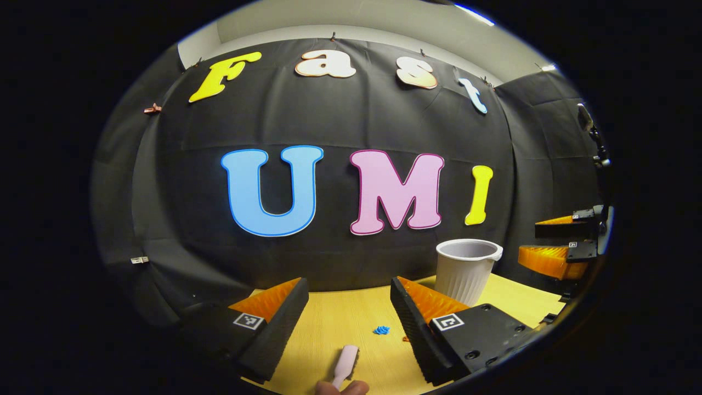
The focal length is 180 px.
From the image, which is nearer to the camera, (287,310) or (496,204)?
(287,310)

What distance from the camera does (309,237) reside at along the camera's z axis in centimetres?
49.5

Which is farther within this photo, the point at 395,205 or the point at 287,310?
the point at 395,205

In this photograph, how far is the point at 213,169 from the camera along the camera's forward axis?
0.40m

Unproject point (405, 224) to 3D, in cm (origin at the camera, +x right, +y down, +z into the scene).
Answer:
(18.3, 8.6, 55.1)

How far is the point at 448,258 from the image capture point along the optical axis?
411 millimetres

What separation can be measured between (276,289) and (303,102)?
0.52 m

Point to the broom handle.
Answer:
[346, 363]

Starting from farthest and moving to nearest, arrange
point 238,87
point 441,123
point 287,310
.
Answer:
point 441,123 → point 238,87 → point 287,310

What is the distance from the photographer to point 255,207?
17.15 inches

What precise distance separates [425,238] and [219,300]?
832 millimetres

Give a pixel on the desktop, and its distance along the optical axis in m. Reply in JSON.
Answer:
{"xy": [335, 323], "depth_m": 0.412}

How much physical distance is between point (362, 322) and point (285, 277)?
11.86 inches

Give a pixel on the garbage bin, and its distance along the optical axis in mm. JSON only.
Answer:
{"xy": [465, 270], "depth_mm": 368}

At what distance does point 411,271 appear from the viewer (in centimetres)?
59.5

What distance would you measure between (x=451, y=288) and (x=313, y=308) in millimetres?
452

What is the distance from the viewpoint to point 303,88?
413 millimetres

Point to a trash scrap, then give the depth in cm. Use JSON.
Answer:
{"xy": [382, 330], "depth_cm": 36.0}

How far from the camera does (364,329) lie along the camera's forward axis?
1.258 feet

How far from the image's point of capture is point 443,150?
1.752ft

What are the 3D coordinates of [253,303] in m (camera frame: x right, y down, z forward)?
(-0.062, 0.074, 0.082)
